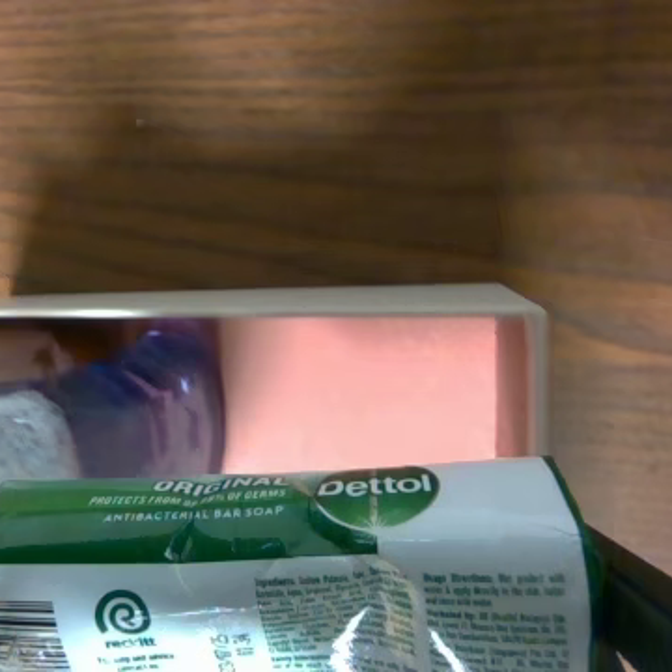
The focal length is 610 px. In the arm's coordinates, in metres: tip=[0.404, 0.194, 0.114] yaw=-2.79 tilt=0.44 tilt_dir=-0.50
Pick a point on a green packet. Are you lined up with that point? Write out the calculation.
Green packet: at (407, 568)
Where the gripper would land: (248, 555)
Error right in the image ≈ 0.025 m
Error up in the image ≈ 0.010 m (as if seen from straight overhead; perspective puts the point's pixel below the landing spot)
Image right, in the arm's axes = (cos(yaw), sin(yaw)) = (cos(-2.79), sin(-2.79)) = (-0.939, -0.344)
Image up, in the arm's axes = (-sin(yaw), cos(yaw)) = (0.344, -0.939)
Move = error right × image right + error up × image up = 0.025 × (-0.939, -0.344) + 0.010 × (0.344, -0.939) = (-0.020, -0.018) m
Target = tip + move = (0.404, 0.194) + (-0.020, -0.018) = (0.384, 0.176) m
Length of the move = √((-0.020)² + (-0.018)²) = 0.027 m
Lined up (within 0.02 m)? 0.027 ≥ 0.02, so no
